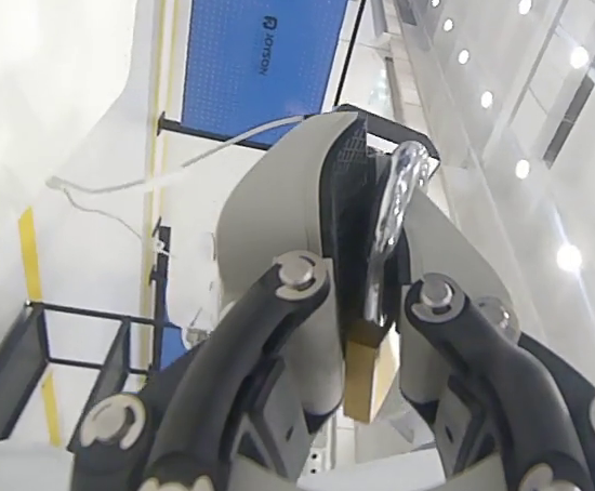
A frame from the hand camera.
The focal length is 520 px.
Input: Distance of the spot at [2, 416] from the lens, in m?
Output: about 2.118 metres
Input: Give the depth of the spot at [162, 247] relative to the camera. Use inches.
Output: about 168.1 inches
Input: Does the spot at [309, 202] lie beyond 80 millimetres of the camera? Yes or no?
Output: yes
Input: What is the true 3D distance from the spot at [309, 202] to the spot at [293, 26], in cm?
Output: about 318.3 centimetres
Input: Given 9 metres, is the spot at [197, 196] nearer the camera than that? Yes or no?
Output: yes
